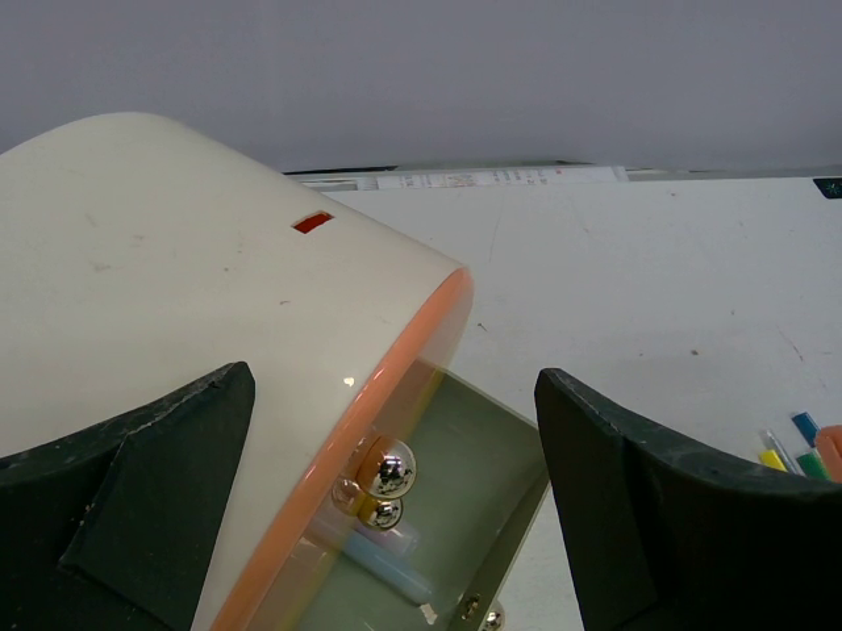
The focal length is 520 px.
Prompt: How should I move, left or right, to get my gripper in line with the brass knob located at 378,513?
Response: Left

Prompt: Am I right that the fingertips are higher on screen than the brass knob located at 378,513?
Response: Yes

